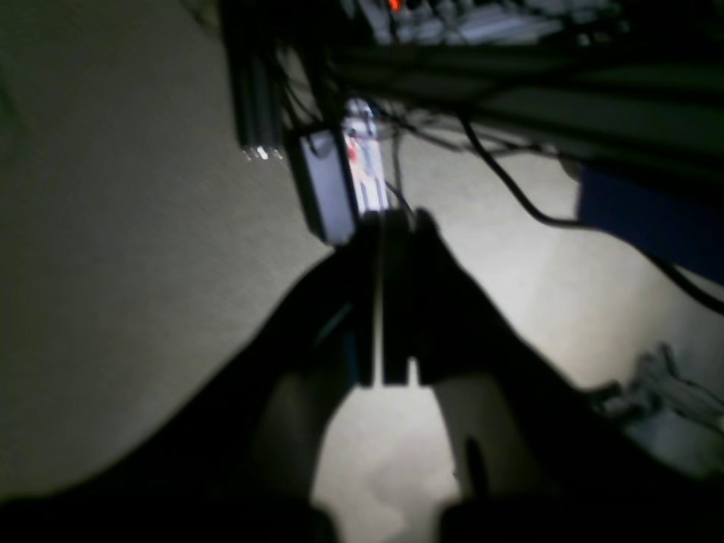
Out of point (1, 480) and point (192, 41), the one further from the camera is point (1, 480).
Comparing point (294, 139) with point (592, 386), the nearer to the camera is point (294, 139).
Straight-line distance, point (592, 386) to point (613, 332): 0.257 m.
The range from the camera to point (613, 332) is 1.478 m.
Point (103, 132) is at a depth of 0.632 m.
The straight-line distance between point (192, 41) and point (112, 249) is 0.349 m.
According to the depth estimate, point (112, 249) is 0.702 m from the camera.
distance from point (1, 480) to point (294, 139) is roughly 0.837 m
